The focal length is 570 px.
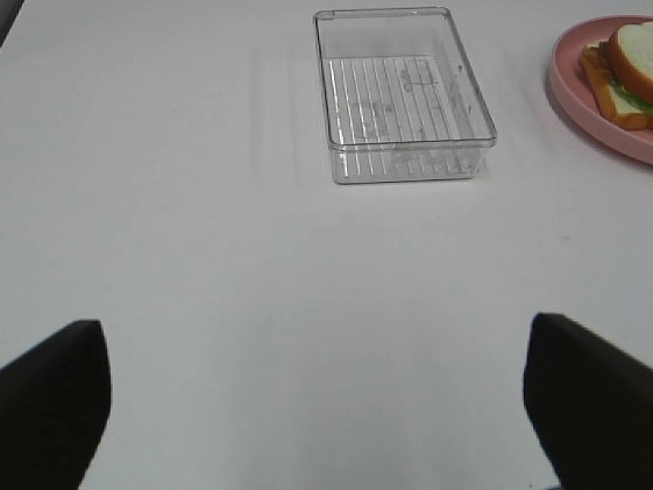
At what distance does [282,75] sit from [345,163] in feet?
0.495

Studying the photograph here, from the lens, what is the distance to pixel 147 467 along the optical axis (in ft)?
1.127

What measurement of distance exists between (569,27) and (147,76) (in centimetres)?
42.5

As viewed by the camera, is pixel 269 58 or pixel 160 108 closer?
pixel 160 108

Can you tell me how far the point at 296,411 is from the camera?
36.5cm

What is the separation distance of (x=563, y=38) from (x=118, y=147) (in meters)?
0.441

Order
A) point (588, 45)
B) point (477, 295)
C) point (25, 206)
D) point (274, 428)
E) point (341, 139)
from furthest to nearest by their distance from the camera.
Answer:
1. point (588, 45)
2. point (341, 139)
3. point (25, 206)
4. point (477, 295)
5. point (274, 428)

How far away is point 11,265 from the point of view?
16.60 inches

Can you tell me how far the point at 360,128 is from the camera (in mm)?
520

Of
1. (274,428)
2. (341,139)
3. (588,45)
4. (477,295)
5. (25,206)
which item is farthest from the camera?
(588,45)

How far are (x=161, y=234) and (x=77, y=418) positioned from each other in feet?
1.143

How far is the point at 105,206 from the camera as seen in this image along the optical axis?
45.7cm

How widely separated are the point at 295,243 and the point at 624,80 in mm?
331

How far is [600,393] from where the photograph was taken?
0.319 ft

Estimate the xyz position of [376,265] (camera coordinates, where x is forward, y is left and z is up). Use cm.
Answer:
(43.2, -3.7, -1.6)

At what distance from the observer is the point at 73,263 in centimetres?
42.4

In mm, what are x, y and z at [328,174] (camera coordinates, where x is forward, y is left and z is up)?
(487, -2, 61)

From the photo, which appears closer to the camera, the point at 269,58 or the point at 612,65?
the point at 612,65

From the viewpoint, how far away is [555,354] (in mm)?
111

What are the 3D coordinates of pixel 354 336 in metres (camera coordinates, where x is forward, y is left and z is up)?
(0.397, -0.019, -0.062)

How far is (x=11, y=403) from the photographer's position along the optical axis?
0.283ft

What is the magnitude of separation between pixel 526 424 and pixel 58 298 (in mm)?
322

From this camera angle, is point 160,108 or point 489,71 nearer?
point 160,108
